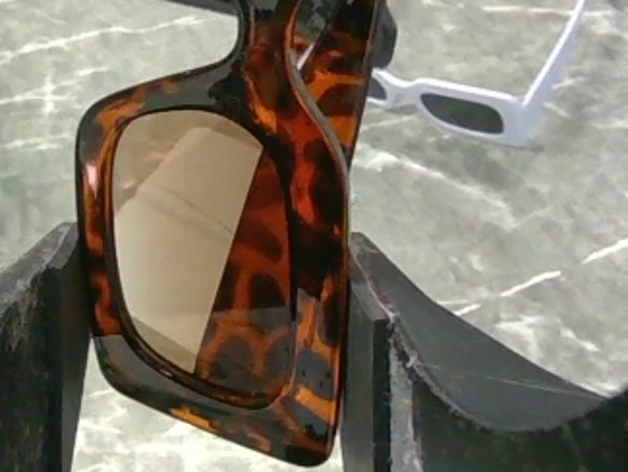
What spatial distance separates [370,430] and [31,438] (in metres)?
0.041

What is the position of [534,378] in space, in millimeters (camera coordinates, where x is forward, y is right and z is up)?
(85, 21, -13)

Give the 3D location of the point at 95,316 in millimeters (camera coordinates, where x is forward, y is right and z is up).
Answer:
(130, -34, -12)

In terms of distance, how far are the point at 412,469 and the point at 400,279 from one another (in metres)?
0.037

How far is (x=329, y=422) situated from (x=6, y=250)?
1.559ft

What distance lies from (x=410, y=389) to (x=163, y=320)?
0.057m

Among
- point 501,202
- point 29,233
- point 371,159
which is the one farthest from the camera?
point 29,233

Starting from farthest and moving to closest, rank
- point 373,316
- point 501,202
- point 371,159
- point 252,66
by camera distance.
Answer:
point 371,159 → point 501,202 → point 252,66 → point 373,316

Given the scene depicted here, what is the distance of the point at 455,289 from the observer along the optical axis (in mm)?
444

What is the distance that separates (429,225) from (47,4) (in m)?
0.431

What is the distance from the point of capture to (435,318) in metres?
0.102

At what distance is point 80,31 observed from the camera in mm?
671

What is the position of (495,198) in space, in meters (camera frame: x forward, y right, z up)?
(0.465, 0.098, 0.021)

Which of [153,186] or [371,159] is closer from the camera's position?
[153,186]

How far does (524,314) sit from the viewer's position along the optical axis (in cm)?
42.5

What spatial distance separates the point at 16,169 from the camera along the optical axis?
0.601 meters

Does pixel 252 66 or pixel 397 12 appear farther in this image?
pixel 397 12

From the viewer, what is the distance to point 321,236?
0.130 metres

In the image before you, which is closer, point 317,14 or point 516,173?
point 317,14

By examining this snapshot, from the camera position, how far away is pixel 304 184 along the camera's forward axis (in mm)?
129

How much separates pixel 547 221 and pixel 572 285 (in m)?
0.039

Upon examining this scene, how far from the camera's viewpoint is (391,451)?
0.311 feet

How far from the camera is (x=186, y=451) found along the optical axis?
1.441 feet
